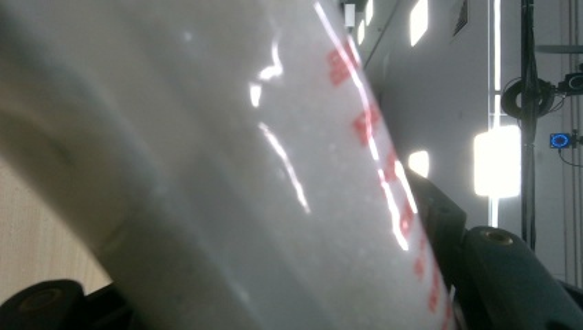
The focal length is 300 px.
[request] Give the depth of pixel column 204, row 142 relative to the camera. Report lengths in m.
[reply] approximately 0.050 m
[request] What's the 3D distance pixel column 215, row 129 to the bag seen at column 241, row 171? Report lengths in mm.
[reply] approximately 8 mm
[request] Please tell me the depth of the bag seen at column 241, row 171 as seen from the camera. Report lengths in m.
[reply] approximately 0.051 m
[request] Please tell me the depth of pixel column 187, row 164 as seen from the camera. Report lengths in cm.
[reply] approximately 4.9 cm
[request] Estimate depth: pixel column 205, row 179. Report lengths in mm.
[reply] approximately 50 mm
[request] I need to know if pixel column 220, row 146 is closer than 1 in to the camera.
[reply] no
